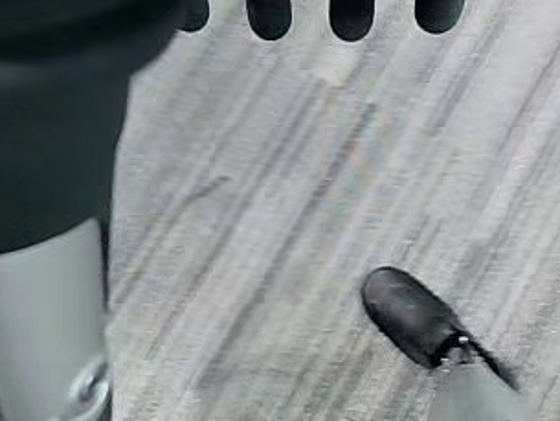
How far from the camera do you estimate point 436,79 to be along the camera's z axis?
0.64m

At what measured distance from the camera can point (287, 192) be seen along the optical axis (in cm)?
64.1

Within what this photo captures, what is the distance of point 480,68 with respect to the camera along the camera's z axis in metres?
0.63

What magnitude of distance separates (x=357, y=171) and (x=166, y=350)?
0.924 ft

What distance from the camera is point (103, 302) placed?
8.7 cm

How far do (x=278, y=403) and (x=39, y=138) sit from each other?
22.91 inches

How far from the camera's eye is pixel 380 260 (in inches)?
24.04

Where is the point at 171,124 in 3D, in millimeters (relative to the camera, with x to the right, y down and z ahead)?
(-128, -103, 685)

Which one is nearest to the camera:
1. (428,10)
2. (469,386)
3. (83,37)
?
(83,37)

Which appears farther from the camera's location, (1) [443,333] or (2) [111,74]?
(1) [443,333]

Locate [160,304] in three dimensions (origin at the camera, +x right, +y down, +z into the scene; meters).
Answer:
(-0.130, 0.101, 0.644)

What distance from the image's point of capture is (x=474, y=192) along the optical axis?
60.7 centimetres

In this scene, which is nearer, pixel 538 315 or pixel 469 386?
pixel 469 386

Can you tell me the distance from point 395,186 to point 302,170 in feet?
0.34

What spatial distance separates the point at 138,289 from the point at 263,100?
10.05 inches

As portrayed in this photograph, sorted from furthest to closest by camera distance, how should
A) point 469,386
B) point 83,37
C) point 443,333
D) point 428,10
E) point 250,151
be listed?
point 250,151
point 443,333
point 469,386
point 428,10
point 83,37

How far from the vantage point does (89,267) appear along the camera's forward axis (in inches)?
3.05

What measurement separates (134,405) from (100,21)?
628 mm

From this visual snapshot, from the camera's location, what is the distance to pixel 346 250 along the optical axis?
619 mm

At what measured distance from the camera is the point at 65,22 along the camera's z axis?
0.06 metres

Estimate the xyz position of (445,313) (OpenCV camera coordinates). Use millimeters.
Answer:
(162, 100, 568)

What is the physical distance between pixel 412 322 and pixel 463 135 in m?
0.21

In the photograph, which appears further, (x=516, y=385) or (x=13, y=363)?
(x=516, y=385)
